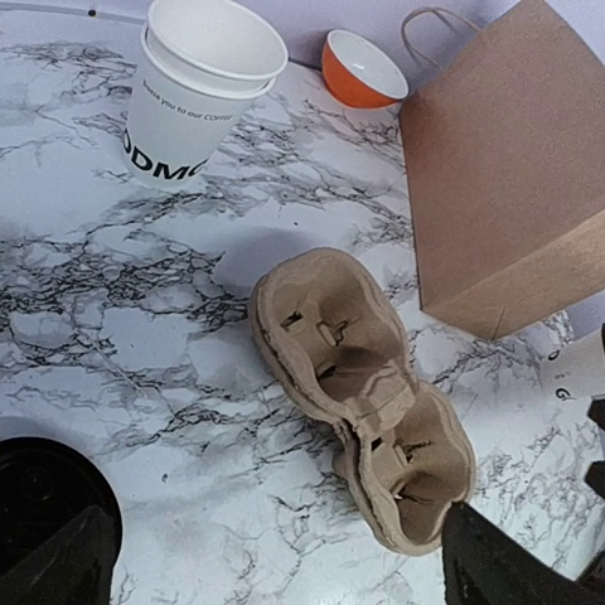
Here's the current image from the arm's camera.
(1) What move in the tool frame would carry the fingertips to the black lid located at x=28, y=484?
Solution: 13.2 centimetres left, 7.7 centimetres down, 7.1 centimetres forward
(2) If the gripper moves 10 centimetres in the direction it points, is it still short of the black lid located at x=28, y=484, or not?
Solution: no
